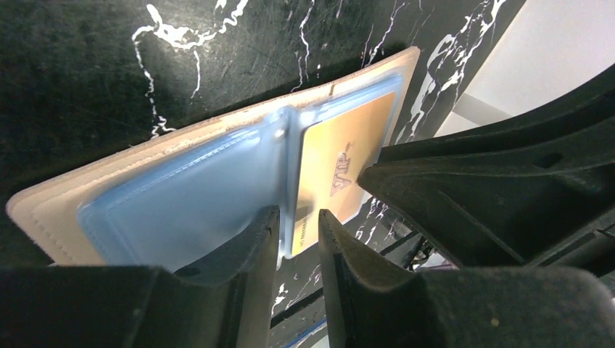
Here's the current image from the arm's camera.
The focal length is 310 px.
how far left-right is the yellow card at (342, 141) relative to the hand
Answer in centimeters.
Right: 2.0 centimeters
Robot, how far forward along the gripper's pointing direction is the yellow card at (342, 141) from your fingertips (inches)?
0.7 inches
